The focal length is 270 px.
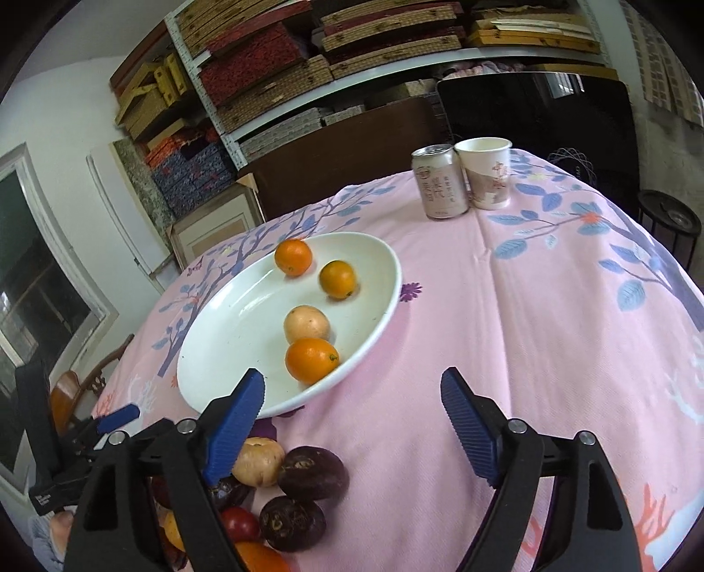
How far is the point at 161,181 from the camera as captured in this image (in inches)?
46.66

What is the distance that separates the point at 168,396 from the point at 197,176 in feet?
4.439

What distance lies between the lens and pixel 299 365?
18.7 centimetres

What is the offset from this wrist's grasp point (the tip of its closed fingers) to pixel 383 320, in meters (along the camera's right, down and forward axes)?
(0.020, -0.022, 0.057)

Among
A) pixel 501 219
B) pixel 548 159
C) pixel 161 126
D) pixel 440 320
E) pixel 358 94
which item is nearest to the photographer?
pixel 440 320

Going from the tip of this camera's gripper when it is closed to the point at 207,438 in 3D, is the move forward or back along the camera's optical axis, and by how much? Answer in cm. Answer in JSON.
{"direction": "back", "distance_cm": 6.2}

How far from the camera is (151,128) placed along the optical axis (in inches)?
38.32

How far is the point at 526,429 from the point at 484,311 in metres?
0.145

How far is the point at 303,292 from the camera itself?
0.311 m

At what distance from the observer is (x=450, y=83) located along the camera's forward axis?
26.92 inches

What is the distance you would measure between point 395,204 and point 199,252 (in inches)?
48.98

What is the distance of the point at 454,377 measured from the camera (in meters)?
0.101

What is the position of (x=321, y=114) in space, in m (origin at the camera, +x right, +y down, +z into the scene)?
(-0.140, -0.814, 0.979)

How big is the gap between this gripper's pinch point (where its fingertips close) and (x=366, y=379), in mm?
73

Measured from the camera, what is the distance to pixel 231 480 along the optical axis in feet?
0.460

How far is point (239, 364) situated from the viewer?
0.255 meters

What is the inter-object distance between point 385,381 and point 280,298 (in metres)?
0.182

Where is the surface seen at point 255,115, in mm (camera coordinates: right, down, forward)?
(-420, -789, 910)

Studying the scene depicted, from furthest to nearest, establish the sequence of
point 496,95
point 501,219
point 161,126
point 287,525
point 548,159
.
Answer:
point 161,126 > point 548,159 > point 496,95 > point 501,219 > point 287,525

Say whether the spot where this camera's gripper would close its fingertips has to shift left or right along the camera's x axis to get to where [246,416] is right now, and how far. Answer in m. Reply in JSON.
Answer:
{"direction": "left", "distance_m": 0.042}

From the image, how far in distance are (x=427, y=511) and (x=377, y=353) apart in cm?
12.7

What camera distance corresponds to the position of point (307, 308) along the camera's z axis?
22.2 cm

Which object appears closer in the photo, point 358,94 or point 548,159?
point 548,159

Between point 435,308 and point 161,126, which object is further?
point 161,126

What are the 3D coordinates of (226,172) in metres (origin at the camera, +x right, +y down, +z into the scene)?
(-0.648, -0.651, 1.163)

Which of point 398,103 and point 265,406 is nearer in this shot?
point 265,406

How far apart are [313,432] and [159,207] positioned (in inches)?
66.17
